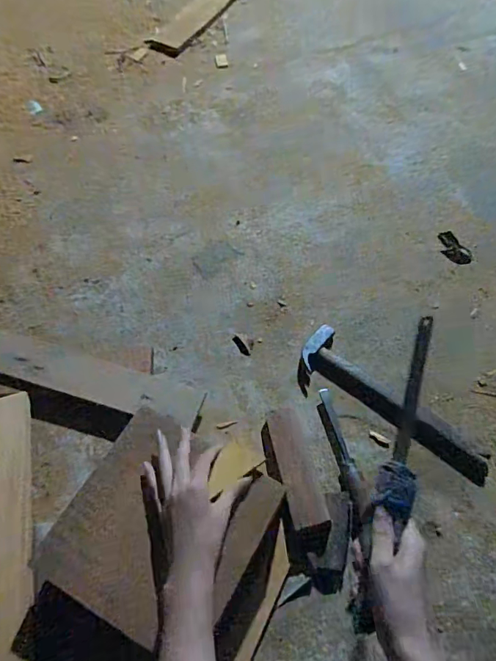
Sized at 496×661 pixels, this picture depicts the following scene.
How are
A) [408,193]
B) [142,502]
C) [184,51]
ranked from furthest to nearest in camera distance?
[184,51] > [408,193] > [142,502]

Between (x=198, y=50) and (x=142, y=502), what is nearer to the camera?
(x=142, y=502)

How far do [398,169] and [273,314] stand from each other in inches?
18.81

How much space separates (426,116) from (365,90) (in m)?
0.17

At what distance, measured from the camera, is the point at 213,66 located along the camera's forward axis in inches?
47.70

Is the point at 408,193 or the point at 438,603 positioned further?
the point at 408,193

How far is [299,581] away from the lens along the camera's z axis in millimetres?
588

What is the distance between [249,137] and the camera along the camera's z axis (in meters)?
1.07

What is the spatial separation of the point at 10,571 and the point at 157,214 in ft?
2.17

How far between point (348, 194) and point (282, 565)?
728 millimetres

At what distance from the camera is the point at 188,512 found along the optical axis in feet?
1.59

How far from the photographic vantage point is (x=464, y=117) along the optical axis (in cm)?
109.8

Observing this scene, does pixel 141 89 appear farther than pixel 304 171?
Yes

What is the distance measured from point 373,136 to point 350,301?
0.47 meters

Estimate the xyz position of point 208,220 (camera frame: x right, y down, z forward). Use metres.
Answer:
(-0.074, -0.221, 0.943)

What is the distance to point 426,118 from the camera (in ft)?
3.59

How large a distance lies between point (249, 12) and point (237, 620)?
4.974ft

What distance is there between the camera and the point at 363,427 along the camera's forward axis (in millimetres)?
699

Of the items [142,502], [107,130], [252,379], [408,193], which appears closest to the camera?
[142,502]

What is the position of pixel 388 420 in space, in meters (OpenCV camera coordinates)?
(0.228, 0.146, 0.706)

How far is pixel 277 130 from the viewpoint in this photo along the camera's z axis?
3.525 ft

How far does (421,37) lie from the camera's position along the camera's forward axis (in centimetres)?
131.1

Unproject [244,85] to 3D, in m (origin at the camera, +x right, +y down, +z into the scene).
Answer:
(-0.001, -0.607, 1.163)
